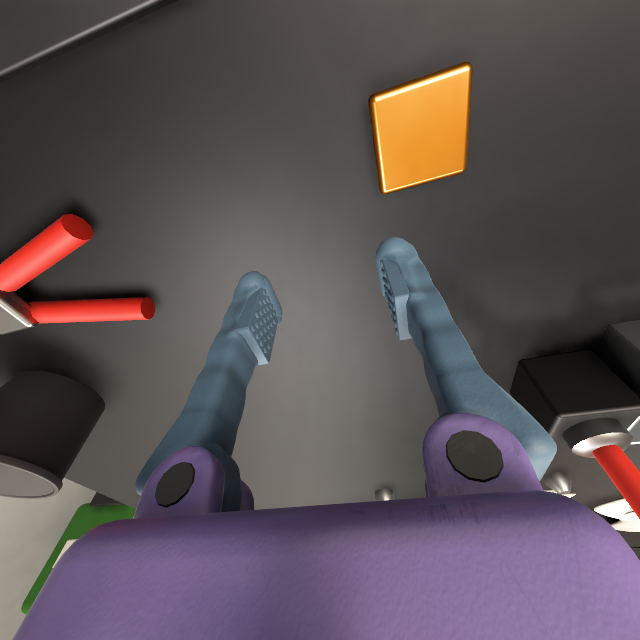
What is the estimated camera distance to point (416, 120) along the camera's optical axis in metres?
0.200

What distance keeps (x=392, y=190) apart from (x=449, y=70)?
7.9 centimetres

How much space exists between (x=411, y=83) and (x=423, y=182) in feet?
0.217

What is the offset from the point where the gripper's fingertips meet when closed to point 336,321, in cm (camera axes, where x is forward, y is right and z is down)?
(21.2, 1.8, 2.0)

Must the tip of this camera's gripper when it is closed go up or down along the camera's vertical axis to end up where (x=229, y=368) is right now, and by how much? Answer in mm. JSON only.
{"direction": "down", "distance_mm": 35}

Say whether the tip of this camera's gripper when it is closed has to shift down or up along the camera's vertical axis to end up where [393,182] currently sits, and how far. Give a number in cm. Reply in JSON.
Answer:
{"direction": "up", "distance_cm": 9.6}

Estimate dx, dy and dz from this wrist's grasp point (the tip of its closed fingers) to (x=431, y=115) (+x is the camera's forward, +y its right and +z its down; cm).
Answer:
(6.3, 7.8, -12.9)

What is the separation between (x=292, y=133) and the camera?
21.8 cm

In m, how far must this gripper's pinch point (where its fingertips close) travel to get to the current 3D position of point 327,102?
0.160

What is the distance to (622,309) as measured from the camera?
328mm

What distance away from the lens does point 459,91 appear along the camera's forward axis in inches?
7.44

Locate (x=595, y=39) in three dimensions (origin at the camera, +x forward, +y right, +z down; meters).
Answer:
(0.182, 0.182, -0.185)

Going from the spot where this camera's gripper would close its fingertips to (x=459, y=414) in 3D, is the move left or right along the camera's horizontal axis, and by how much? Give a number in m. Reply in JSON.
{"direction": "right", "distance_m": 0.027}

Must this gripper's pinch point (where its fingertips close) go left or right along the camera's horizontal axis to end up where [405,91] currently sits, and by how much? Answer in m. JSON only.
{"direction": "right", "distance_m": 0.056}

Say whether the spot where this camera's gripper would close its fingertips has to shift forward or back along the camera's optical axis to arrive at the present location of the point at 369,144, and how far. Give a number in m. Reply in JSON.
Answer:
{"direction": "forward", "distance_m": 0.087}

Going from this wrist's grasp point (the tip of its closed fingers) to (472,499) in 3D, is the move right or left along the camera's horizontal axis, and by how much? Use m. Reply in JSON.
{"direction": "right", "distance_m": 0.019}

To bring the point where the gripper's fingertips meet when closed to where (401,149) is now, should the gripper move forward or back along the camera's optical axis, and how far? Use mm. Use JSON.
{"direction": "forward", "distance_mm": 77}

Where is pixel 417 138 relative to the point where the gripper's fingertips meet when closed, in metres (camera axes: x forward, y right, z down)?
(0.073, 0.071, -0.119)

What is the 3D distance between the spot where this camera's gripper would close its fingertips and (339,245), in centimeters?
15.7

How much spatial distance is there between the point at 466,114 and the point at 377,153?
6.5cm
